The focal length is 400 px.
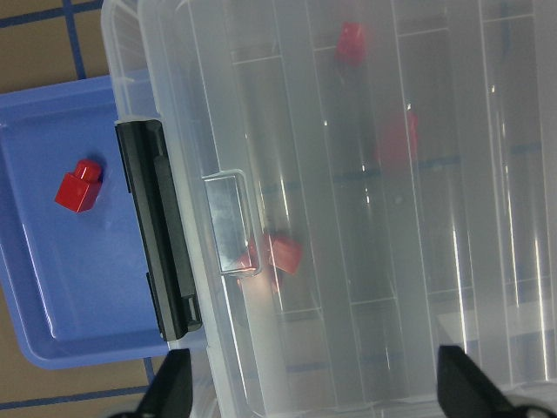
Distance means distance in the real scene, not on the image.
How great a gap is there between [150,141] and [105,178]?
26.3cm

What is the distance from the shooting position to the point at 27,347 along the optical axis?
19.09 inches

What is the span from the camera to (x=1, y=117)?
458mm

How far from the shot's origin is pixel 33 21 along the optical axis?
449 mm

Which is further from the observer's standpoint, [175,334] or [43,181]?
[43,181]

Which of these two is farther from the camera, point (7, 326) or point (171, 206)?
point (7, 326)

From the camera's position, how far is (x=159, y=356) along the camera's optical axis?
50.8cm

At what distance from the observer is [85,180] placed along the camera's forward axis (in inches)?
18.23

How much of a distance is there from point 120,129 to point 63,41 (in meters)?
0.291

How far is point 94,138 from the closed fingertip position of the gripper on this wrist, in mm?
409

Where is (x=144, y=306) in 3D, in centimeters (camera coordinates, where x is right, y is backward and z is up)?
(-17.1, -49.9, -12.1)

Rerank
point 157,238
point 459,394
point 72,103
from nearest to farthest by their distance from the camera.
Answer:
point 459,394
point 157,238
point 72,103

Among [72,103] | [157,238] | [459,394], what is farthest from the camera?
[72,103]

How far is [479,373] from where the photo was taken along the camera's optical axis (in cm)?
12.2

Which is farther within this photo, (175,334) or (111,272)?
(111,272)

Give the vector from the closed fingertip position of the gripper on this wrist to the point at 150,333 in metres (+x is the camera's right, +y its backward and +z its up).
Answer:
(-0.175, -0.341, -0.097)

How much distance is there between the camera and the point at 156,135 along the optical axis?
0.250 meters

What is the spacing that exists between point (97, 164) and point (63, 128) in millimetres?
57

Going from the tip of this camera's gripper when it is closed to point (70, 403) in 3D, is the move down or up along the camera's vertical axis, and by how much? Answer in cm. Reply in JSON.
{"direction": "down", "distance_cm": 19.7}

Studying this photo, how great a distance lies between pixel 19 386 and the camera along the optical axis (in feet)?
1.715

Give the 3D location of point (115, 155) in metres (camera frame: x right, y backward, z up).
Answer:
(-0.195, -0.471, 0.062)

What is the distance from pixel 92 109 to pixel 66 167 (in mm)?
77

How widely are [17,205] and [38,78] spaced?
0.501 ft

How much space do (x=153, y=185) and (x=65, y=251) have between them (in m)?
0.316

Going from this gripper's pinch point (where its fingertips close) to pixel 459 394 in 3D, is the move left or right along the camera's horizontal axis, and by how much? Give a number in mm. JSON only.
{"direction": "right", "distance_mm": 44}

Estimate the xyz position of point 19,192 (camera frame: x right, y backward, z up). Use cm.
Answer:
(-31.5, -48.2, 2.0)

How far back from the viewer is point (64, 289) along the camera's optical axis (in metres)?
0.500
